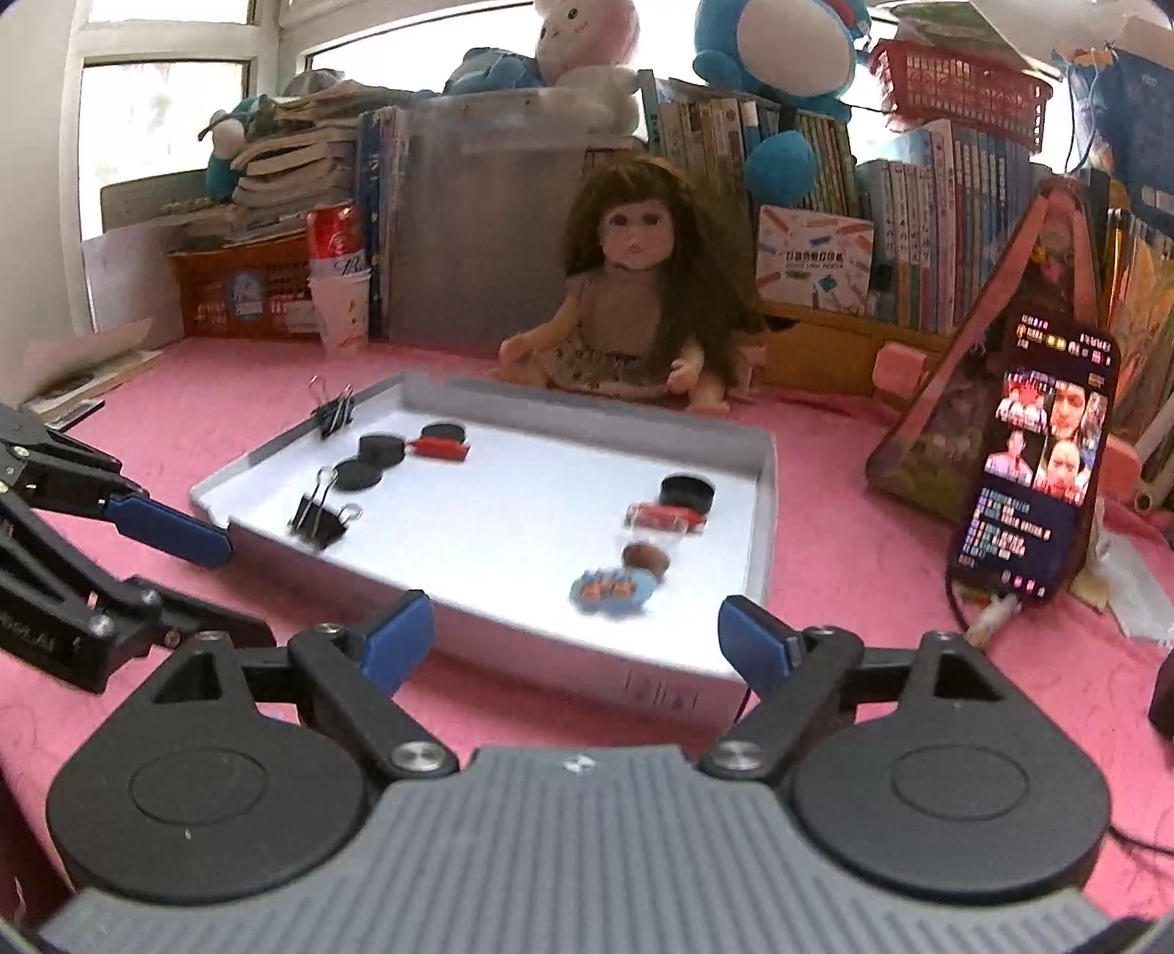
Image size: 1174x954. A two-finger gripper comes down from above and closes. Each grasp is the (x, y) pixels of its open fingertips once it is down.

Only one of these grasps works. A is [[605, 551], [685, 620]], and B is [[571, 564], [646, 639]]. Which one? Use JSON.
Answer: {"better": "B", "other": "slips"}

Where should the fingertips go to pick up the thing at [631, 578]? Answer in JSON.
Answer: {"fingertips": [[531, 584], [694, 605]]}

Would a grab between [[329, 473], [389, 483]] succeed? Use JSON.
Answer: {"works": true}

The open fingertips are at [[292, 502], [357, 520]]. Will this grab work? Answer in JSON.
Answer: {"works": false, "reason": "misses"}

